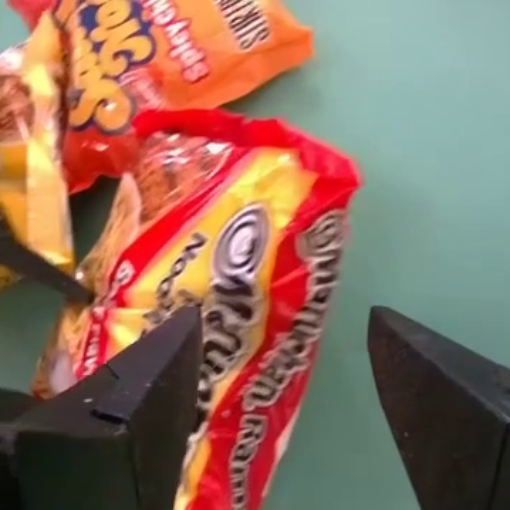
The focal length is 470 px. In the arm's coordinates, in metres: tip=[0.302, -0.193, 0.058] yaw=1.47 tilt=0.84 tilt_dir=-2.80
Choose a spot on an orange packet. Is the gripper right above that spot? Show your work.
Orange packet: at (168, 57)
Where the gripper would land: (356, 369)
Error right in the picture ≈ -0.059 m
Error up in the picture ≈ 0.125 m
Picture right, in the arm's axes = (cos(yaw), sin(yaw)) = (cos(1.47), sin(1.47)) = (0.101, 0.995)
Picture up, in the arm's axes = (-sin(yaw), cos(yaw)) = (-0.995, 0.101)
Move = error right · picture right + error up · picture up = -0.059 · (0.101, 0.995) + 0.125 · (-0.995, 0.101) = (-0.130, -0.046) m
Goal = tip + move = (0.302, -0.193) + (-0.130, -0.046) = (0.172, -0.239) m
Length of the move = √((-0.130)² + (-0.046)²) = 0.138 m
Lined up (within 0.02 m)? 0.138 ≥ 0.02, so no
